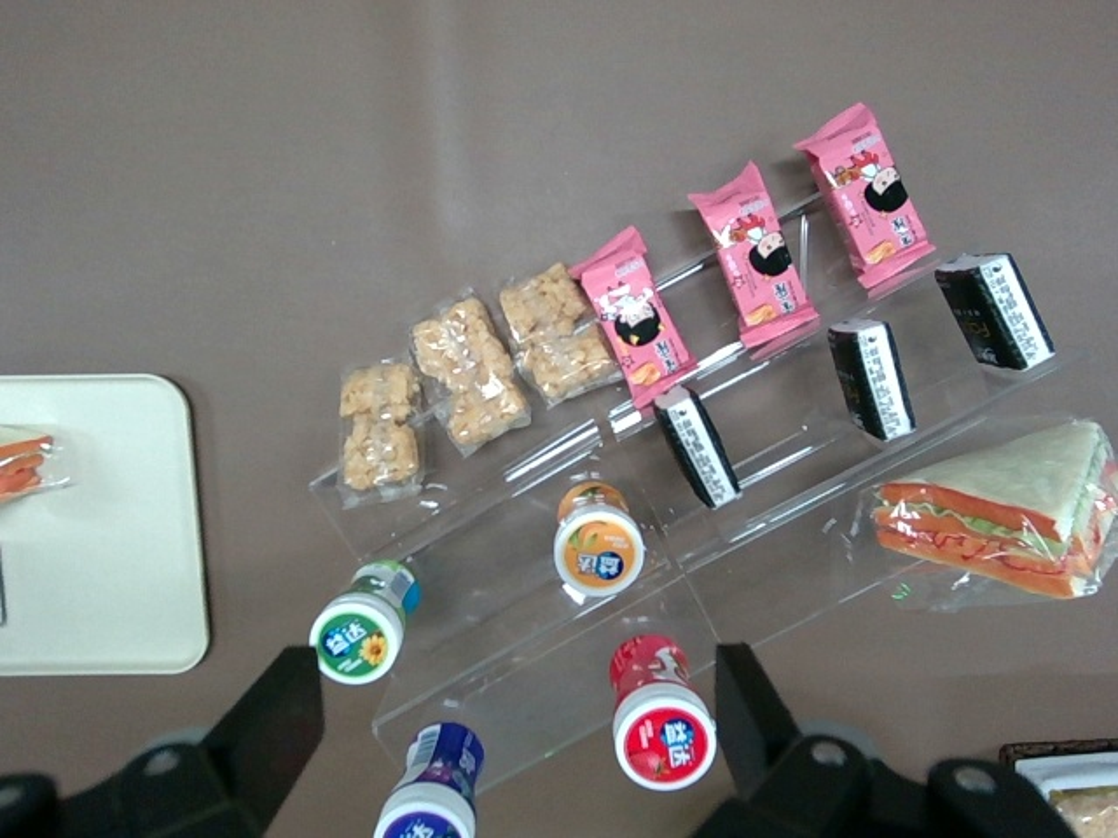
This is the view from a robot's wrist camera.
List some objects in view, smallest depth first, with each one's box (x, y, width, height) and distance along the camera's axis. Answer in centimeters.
1. wrapped sandwich: [873, 421, 245, 178]; 33.1 cm
2. white bottle red cap: [613, 681, 103, 110]; 36.0 cm
3. white bottle green cap: [309, 592, 95, 92]; 41.8 cm
4. black rectangular package: [935, 253, 118, 117]; 42.0 cm
5. black rectangular package: [828, 319, 87, 123]; 42.2 cm
6. black rectangular package: [653, 386, 88, 122]; 42.9 cm
7. pink snack package: [795, 103, 140, 185]; 48.3 cm
8. pink snack package: [569, 227, 126, 182]; 49.0 cm
9. pink snack package: [688, 162, 130, 185]; 49.2 cm
10. clear packaged rice cracker: [500, 264, 120, 143]; 51.8 cm
11. clear packaged rice cracker: [337, 360, 87, 148]; 52.4 cm
12. clear packaged rice cracker: [411, 292, 120, 164]; 52.5 cm
13. white tray: [0, 375, 208, 301]; 59.1 cm

